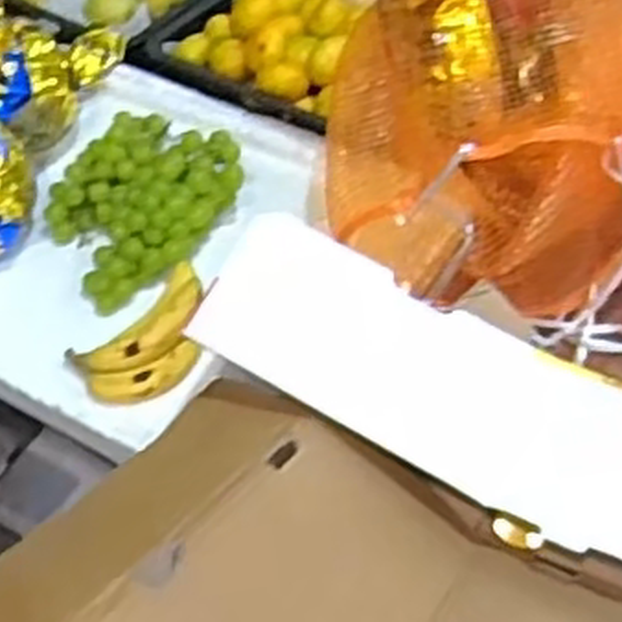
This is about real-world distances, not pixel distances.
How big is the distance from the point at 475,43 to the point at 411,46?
2.53 inches

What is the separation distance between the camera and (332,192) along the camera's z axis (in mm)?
1019

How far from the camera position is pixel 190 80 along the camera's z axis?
1270 millimetres

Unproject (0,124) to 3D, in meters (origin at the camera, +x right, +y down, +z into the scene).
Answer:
(-0.324, -0.195, 1.093)

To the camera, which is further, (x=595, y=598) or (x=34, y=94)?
(x=34, y=94)

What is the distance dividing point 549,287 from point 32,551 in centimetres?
55.4

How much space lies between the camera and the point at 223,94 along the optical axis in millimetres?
1258

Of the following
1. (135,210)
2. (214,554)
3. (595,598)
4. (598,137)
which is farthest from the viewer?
(135,210)

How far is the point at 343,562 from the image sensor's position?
74.7 cm

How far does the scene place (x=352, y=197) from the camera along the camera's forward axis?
100.5 centimetres

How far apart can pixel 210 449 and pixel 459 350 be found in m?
0.226

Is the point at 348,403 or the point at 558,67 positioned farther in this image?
the point at 558,67

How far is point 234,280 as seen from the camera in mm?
878

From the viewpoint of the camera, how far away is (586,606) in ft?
2.649

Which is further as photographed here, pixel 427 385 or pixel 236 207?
pixel 236 207

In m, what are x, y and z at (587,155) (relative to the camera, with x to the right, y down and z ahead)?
(0.246, -0.139, 0.958)

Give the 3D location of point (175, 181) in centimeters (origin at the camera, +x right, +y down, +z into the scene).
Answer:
(-13.8, -13.3, 107.9)

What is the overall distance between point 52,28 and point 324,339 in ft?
2.381

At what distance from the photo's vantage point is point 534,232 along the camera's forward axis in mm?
966

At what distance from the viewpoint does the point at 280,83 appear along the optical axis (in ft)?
3.980

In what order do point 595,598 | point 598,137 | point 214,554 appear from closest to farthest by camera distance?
point 214,554
point 595,598
point 598,137

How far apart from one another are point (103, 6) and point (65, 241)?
1.412 ft

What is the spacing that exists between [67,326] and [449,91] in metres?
0.439
